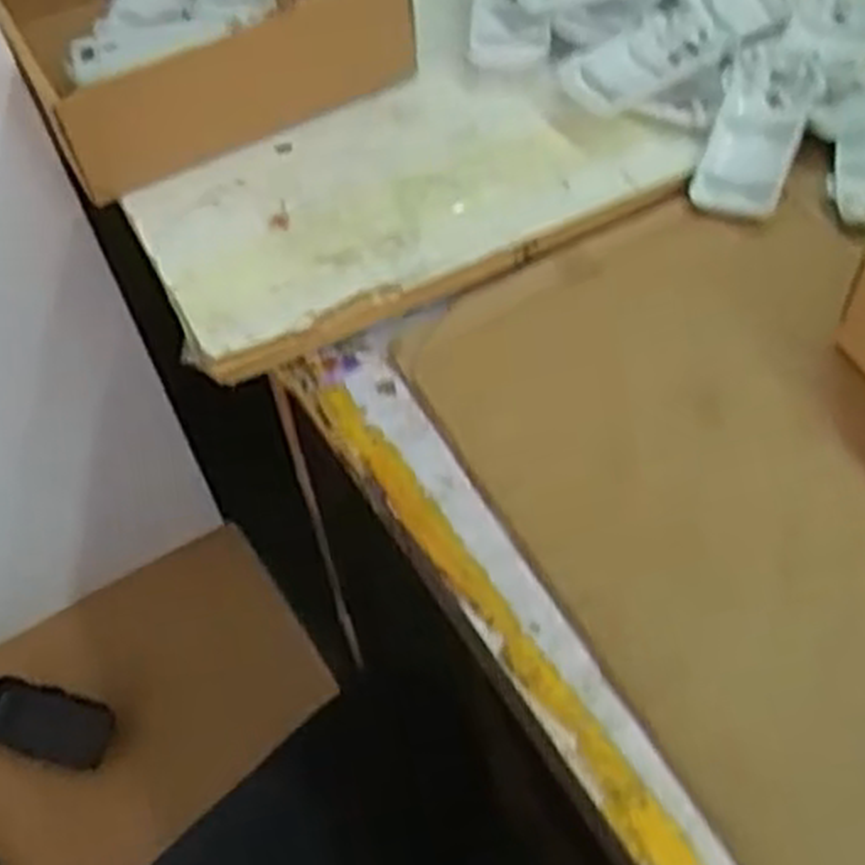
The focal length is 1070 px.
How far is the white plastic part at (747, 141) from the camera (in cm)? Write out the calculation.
Opposite edges: (780, 41), (711, 213)
Real span ≈ 9.8 cm
Span in pixels = √((780 - 711)² + (213 - 41)²) = 185 px
Distance = focal length · real span / span in pixels = 1070 · 9.8 / 185 = 56.7 cm
